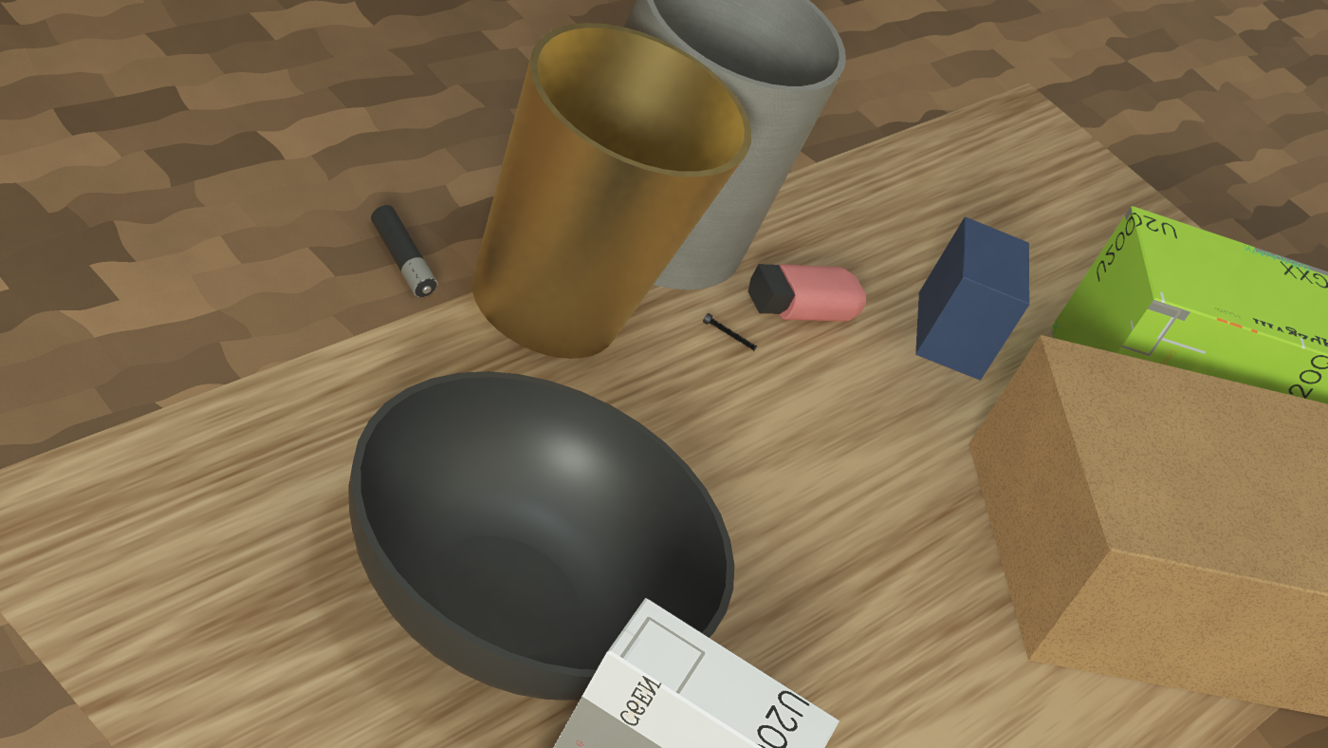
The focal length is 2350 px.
Subtracting the depth of the bowl at (529,528) from that of the spot at pixel (1075,273) gives 28 cm.
The direct distance between the plug at (806,292) and the block at (973,298) works out to 7 cm.
The plug at (806,292) has a depth from the camera of 101 cm.
The distance separating the battery at (404,251) and the spot at pixel (1327,515) is roughly 39 cm.
The range from the camera to the battery at (404,251) is 94 cm.
From the lens, the block at (973,298) is about 101 cm away.
